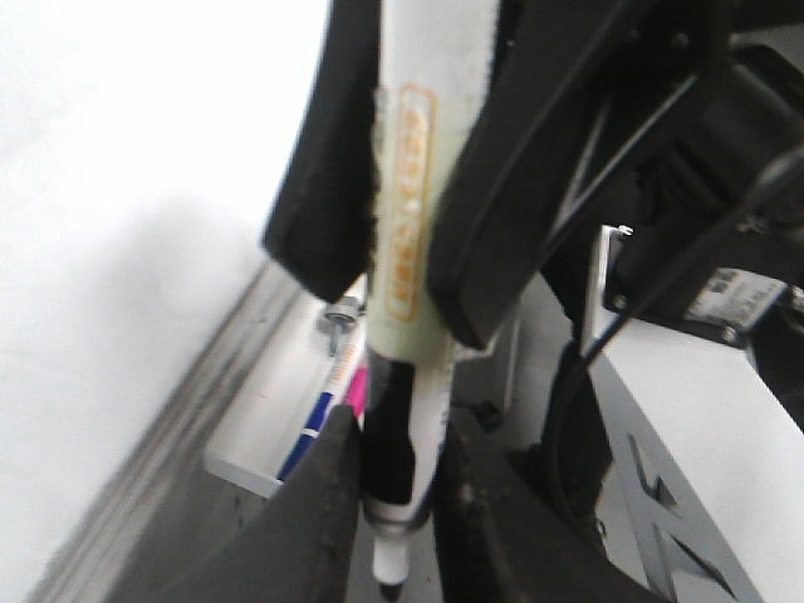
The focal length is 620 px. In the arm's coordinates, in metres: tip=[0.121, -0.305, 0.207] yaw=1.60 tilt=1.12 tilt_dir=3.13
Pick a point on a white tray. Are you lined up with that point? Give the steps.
White tray: at (253, 454)
Where the gripper would land if lowered vertically: (400, 452)
Error right in the image ≈ -0.058 m
Error up in the image ≈ 0.129 m
Image right, in the arm's axes = (cos(yaw), sin(yaw)) = (cos(1.60), sin(1.60)) = (-0.029, 1.000)
Image up, in the arm's axes = (-sin(yaw), cos(yaw)) = (-1.000, -0.029)
Move = error right × image right + error up × image up = -0.058 × (-0.029, 1.000) + 0.129 × (-1.000, -0.029) = (-0.127, -0.062) m
Goal = tip + move = (0.121, -0.305) + (-0.127, -0.062) = (-0.006, -0.367) m
Distance to move = √((-0.127)² + (-0.062)²) = 0.141 m
Lined up (within 0.02 m)? 0.141 ≥ 0.02, so no
